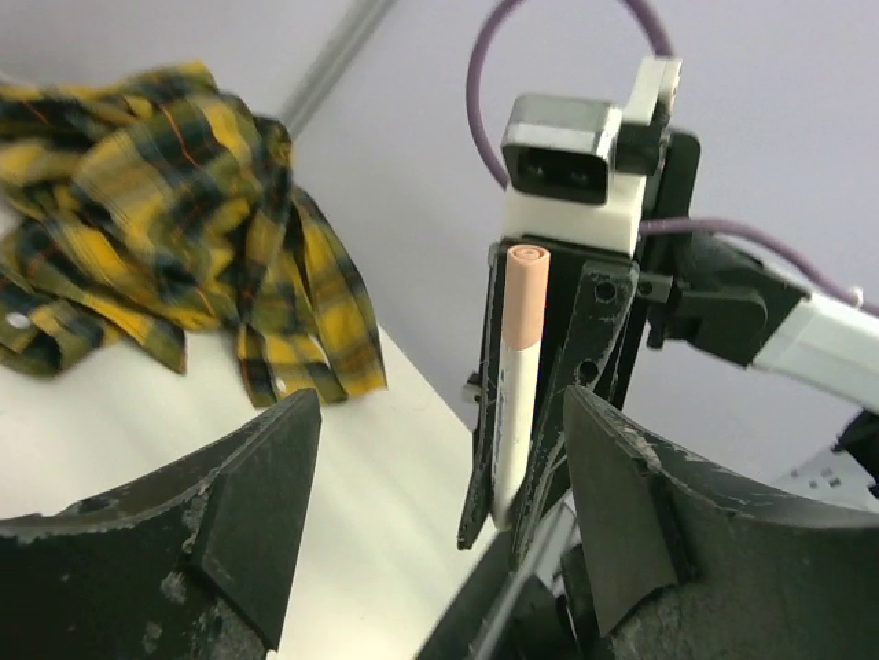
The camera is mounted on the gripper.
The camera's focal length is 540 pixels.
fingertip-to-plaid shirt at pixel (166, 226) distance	40.3 cm
